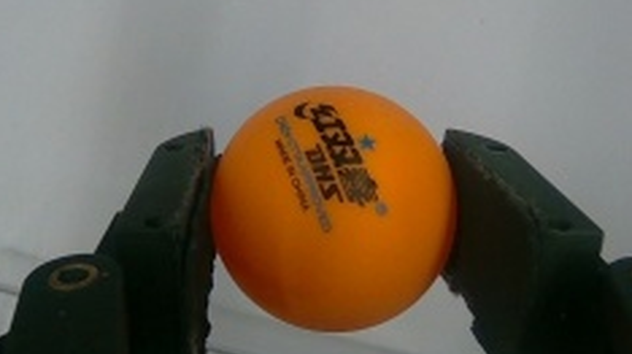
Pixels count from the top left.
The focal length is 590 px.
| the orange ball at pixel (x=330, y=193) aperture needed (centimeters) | 3.3 |
